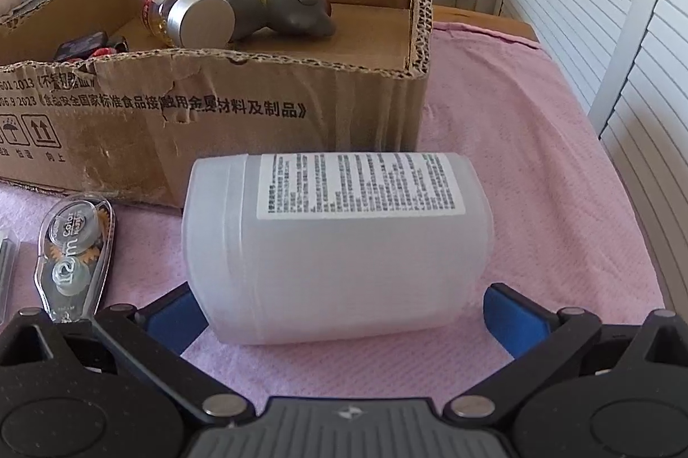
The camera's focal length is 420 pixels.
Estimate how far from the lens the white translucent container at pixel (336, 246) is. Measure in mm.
105 mm
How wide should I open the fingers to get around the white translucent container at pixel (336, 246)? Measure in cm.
5.6 cm
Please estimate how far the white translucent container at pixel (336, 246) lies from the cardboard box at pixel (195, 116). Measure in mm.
72 mm
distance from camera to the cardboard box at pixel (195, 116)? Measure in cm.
13.8 cm
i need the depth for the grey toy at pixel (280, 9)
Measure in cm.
25.5 cm
